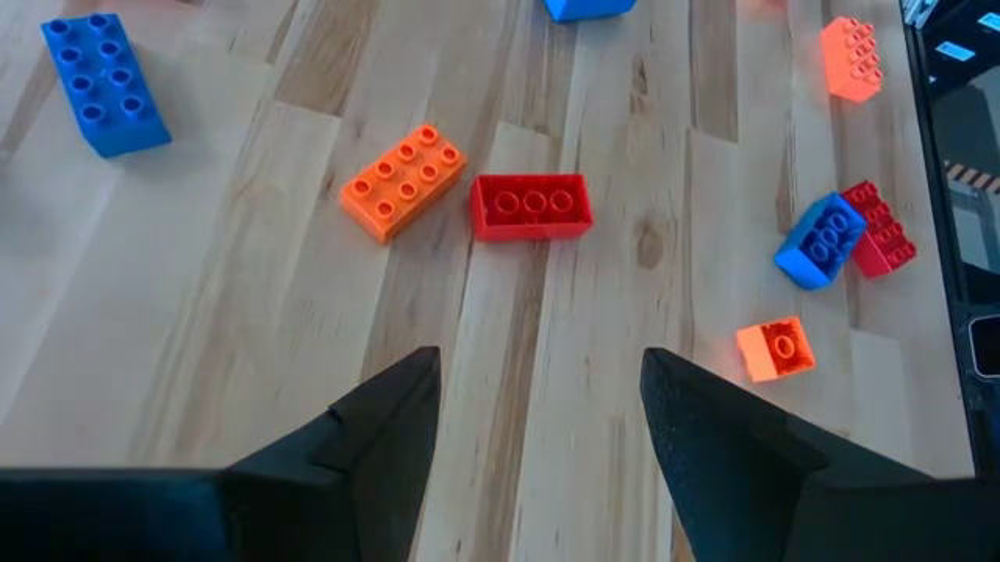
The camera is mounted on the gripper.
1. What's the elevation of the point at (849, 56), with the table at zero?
1.9 cm.
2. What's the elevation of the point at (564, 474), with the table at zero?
0.0 cm.
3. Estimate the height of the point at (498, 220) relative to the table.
1.9 cm.
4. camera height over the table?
26.5 cm.
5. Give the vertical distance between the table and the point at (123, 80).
2.1 cm.
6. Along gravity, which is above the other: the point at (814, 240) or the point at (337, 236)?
The point at (814, 240).
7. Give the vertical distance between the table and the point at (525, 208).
2.4 cm.
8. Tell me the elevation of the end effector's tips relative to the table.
16.1 cm.
